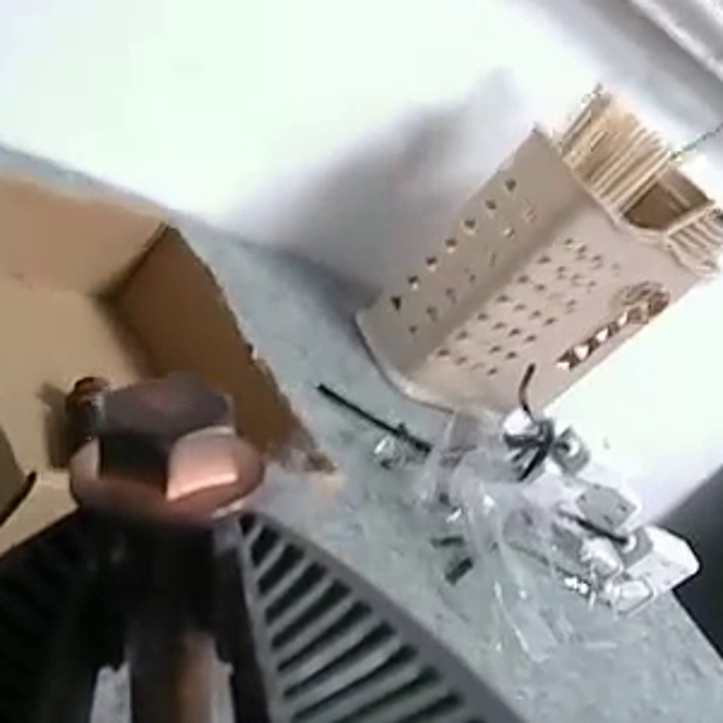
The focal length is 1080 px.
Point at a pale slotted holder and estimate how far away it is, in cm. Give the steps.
Pixel: (587, 231)
Edge pixels: (404, 387), (674, 157)
Size in pixels = √((674 - 404)² + (387 - 157)²) = 355 px
Real size ≈ 20.8 cm
Distance from the camera = focal length · real size / size in pixels = 1080 · 20.8 / 355 = 63.3 cm
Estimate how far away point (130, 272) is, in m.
0.489
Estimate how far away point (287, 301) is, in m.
0.645
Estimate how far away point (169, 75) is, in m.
0.559
